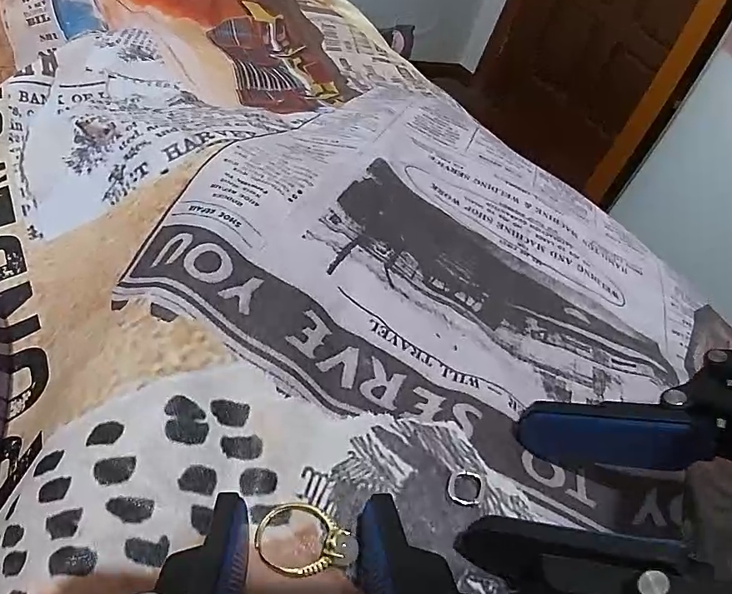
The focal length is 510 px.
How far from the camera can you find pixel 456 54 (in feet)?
6.74

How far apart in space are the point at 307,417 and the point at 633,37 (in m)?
1.88

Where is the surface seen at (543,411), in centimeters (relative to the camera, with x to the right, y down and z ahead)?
(5.2, 3.1, 13.9)

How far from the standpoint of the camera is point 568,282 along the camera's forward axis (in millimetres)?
241

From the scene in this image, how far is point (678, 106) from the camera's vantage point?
3.119ft

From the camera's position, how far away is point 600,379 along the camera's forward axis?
0.18m

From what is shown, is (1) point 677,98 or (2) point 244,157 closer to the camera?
(2) point 244,157

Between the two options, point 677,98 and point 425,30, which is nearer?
point 677,98

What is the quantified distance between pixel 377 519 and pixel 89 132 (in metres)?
0.24

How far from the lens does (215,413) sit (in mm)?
122

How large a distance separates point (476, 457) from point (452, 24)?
2148mm

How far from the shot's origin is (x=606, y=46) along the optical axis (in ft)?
5.03

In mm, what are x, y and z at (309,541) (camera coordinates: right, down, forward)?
(-12, 55, 106)

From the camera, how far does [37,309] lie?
166 mm

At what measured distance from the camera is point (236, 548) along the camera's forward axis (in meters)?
0.09

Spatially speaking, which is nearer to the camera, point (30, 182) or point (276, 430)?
point (276, 430)

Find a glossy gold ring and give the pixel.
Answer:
[304, 540]

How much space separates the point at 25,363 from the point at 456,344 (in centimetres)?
15.2

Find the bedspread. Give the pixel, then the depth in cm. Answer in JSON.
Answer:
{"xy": [473, 247], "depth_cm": 23.6}
